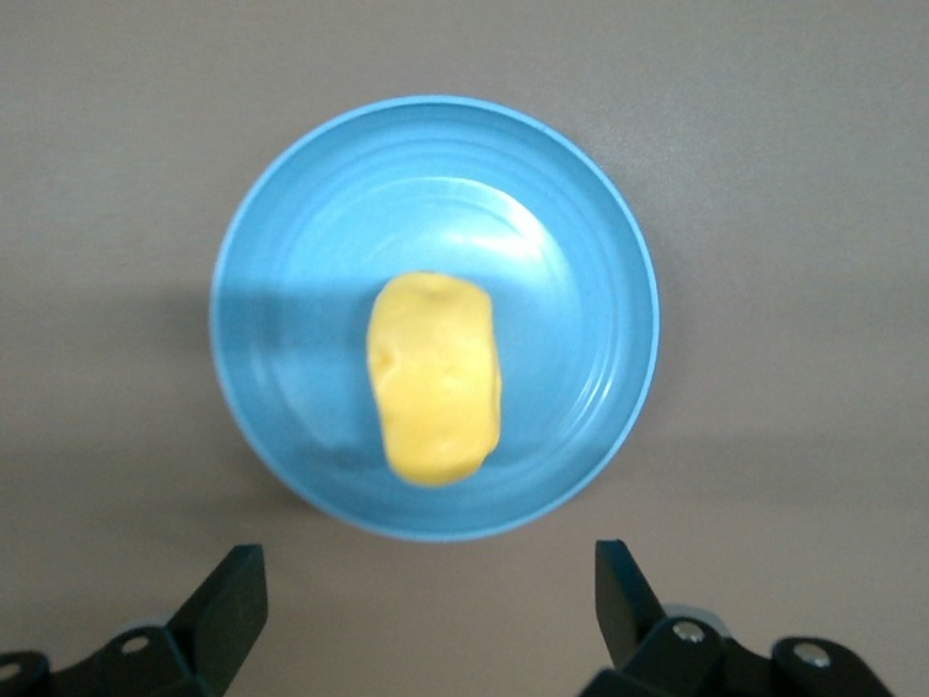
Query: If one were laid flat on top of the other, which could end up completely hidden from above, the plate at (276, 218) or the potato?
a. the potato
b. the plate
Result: a
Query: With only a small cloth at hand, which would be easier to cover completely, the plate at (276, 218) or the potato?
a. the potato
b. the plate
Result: a
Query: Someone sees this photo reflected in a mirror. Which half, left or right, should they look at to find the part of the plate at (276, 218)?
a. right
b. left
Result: a
